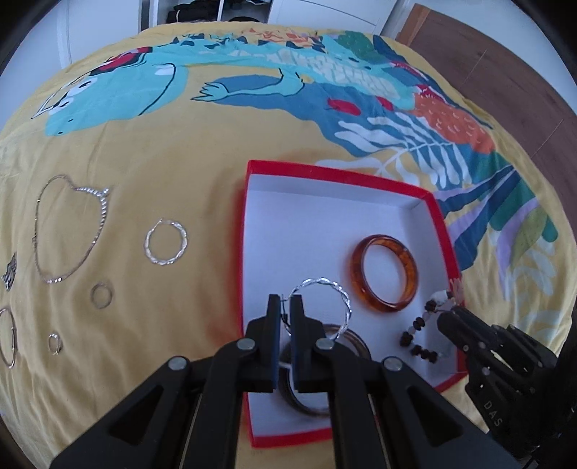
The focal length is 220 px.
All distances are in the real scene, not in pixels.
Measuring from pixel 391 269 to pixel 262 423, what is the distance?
0.584 feet

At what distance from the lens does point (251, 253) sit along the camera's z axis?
0.17m

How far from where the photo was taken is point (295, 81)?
327 mm

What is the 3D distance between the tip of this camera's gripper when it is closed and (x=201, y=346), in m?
0.07

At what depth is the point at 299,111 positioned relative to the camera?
10.83 inches

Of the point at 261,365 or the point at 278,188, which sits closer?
the point at 261,365

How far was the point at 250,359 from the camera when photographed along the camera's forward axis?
0.230 feet

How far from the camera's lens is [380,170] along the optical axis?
0.24 metres

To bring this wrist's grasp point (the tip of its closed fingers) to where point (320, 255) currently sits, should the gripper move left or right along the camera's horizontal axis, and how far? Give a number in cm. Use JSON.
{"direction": "right", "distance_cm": 3.0}

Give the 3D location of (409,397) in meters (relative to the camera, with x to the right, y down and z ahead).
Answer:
(0.036, 0.045, 0.045)

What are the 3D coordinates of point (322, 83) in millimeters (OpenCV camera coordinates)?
(72, -313, 349)

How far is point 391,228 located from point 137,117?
352mm

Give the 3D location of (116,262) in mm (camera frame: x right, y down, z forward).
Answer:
(-141, 16, 144)

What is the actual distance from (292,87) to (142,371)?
1.399ft

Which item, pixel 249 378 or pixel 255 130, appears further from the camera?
pixel 255 130

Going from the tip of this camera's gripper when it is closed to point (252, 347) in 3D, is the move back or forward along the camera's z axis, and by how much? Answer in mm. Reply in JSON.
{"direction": "back", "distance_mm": 57}

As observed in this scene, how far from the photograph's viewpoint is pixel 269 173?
18.2 cm

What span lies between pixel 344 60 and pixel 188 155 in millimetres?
642

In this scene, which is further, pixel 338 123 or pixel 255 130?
pixel 338 123

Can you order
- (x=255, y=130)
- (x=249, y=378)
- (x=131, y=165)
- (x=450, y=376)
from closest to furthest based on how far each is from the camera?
(x=249, y=378), (x=450, y=376), (x=131, y=165), (x=255, y=130)

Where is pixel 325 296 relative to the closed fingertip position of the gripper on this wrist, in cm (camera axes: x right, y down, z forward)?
(3.2, 0.8, 4.5)

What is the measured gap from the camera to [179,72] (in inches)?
11.33

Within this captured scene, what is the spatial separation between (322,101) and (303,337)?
36.2cm

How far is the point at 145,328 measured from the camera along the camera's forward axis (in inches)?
5.16

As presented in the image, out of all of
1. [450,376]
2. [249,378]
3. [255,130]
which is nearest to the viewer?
[249,378]

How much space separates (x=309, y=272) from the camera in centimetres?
18.0

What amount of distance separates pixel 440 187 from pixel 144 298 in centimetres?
39.6
